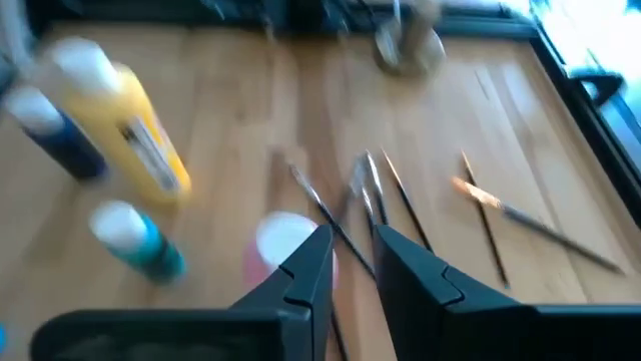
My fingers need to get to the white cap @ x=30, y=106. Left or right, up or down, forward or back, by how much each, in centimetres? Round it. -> 25 to the left, 2 up and 17 forward
